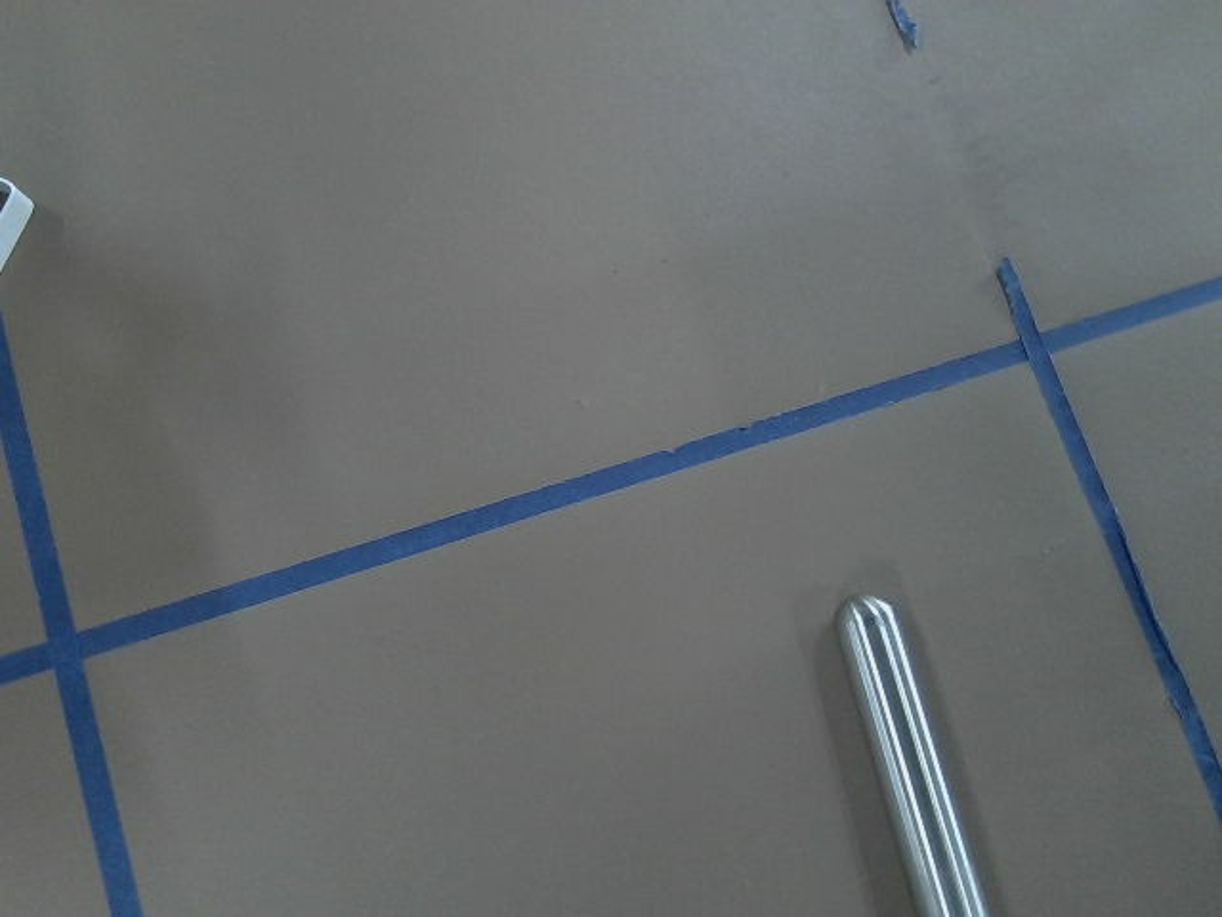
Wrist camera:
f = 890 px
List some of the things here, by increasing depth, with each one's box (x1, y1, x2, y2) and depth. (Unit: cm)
silver metal rod: [838, 596, 987, 917]; 33.0 cm
white plastic object: [0, 178, 34, 271]; 34.2 cm

